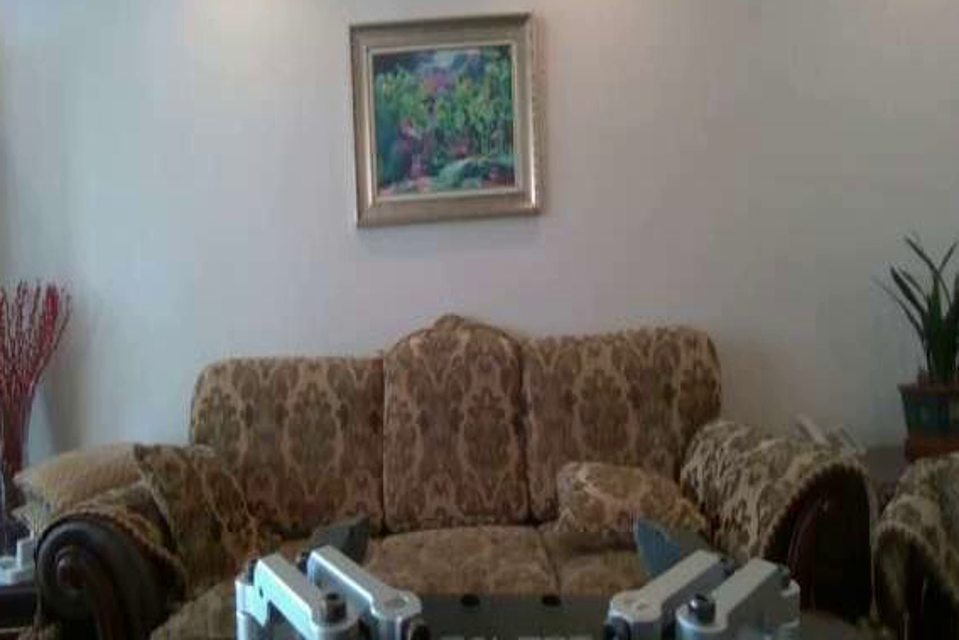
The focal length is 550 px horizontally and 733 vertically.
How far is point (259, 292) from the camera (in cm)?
236.4
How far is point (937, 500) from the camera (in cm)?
123.0
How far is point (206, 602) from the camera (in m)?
1.50
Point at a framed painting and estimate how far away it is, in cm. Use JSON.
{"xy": [443, 88], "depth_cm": 235.1}
